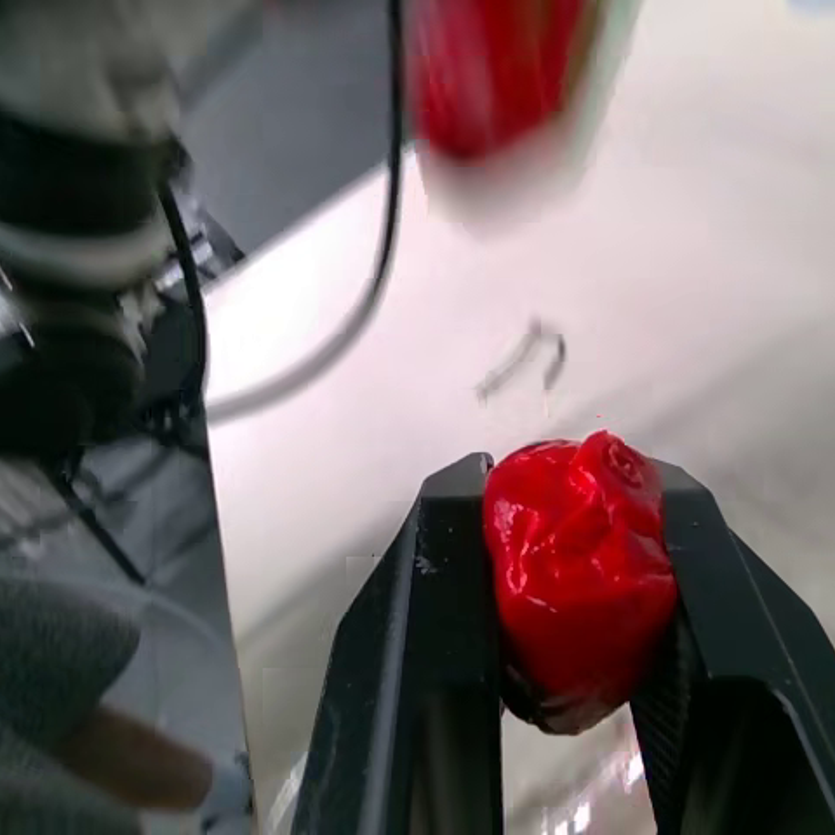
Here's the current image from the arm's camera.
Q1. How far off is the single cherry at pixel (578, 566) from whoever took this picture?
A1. About 6.3 centimetres

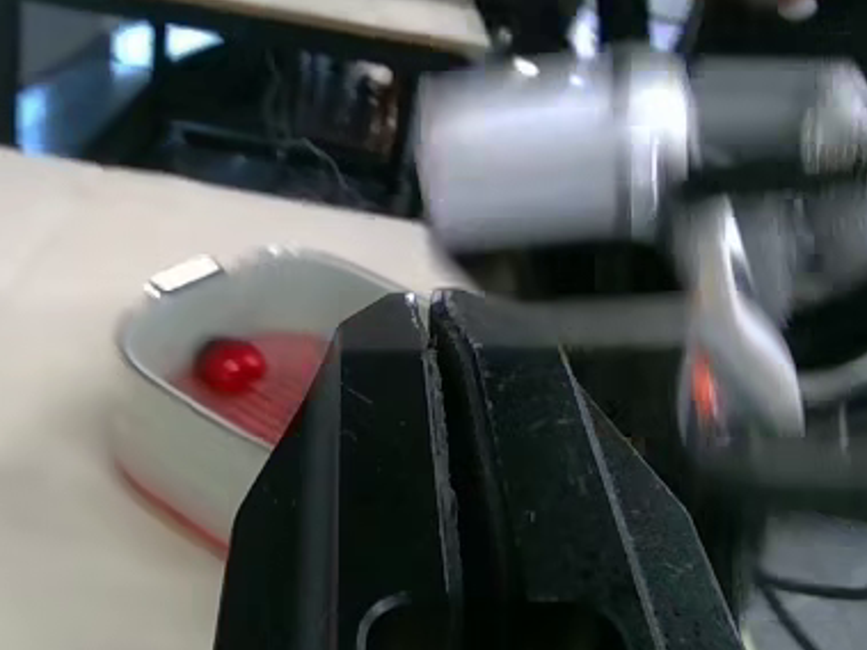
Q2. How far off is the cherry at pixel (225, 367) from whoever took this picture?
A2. About 42.2 centimetres

